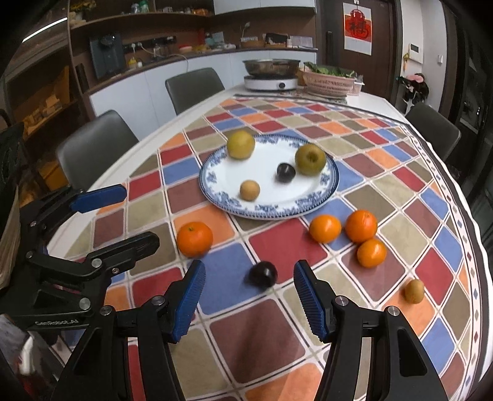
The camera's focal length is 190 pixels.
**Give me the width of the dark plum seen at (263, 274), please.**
approximately 0.026 m

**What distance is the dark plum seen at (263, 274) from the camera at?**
approximately 0.165 m

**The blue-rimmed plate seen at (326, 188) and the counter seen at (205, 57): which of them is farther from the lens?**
the counter

